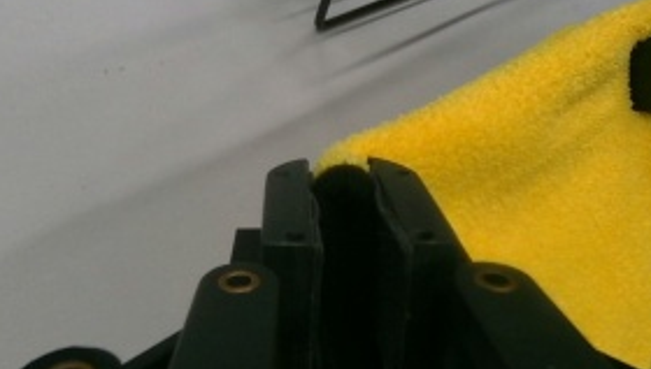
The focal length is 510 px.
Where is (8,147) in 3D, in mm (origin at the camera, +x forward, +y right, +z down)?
(156, -103, -12)

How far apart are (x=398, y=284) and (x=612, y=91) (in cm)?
9.7

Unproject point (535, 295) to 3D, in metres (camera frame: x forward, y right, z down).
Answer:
(0.069, 0.028, 0.015)

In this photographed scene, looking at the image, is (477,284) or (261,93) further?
(261,93)

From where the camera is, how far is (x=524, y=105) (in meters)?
0.110

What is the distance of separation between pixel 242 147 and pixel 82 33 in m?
0.081

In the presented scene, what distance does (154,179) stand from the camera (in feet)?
0.541

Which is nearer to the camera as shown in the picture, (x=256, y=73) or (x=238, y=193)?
(x=238, y=193)

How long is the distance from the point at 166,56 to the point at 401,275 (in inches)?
6.10

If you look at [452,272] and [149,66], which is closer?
[452,272]

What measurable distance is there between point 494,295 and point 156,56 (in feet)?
0.551

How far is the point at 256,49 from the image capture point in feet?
0.701

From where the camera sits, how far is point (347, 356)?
0.283 feet

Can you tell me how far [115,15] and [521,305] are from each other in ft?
0.639

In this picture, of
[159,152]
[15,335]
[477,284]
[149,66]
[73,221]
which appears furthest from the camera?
[149,66]

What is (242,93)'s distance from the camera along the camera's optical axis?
0.197 meters

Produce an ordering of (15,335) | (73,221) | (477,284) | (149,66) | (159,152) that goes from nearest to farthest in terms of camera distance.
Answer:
(477,284)
(15,335)
(73,221)
(159,152)
(149,66)

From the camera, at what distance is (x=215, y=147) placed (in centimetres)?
17.9

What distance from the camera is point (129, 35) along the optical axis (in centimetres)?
19.7

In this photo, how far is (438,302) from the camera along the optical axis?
0.252ft

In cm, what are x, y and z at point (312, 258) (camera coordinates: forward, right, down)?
(7.6, -0.2, 1.1)

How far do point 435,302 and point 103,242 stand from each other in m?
0.110

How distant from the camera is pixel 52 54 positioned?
0.594 ft
